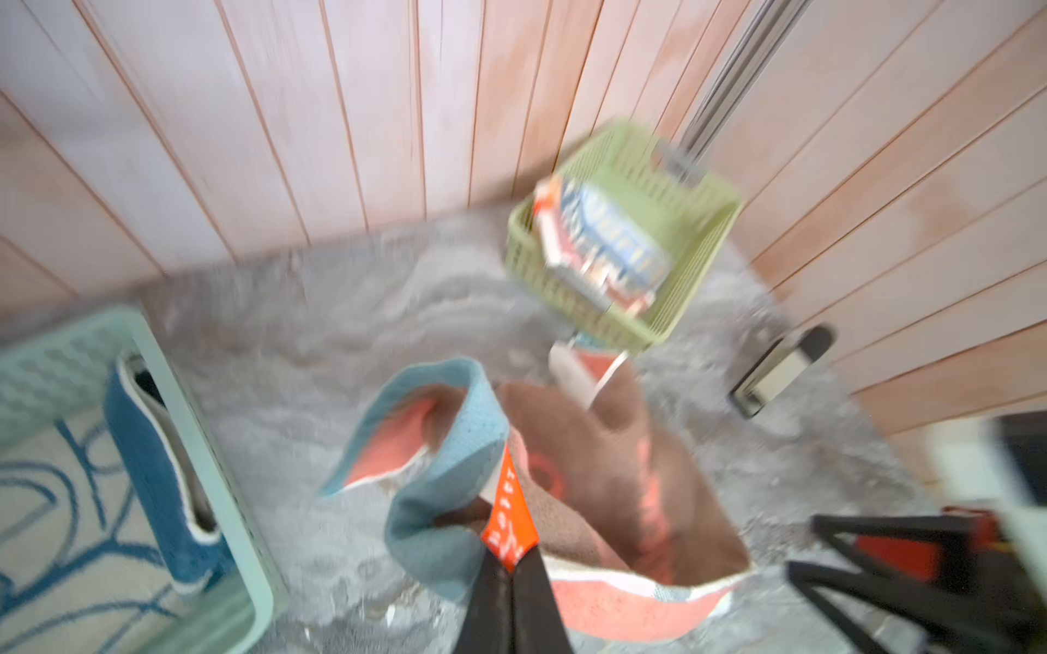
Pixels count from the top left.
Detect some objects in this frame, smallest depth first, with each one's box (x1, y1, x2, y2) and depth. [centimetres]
- black and silver stapler: [729, 325, 835, 419]; 44.9 cm
- light green plastic basket: [506, 124, 742, 352]; 55.3 cm

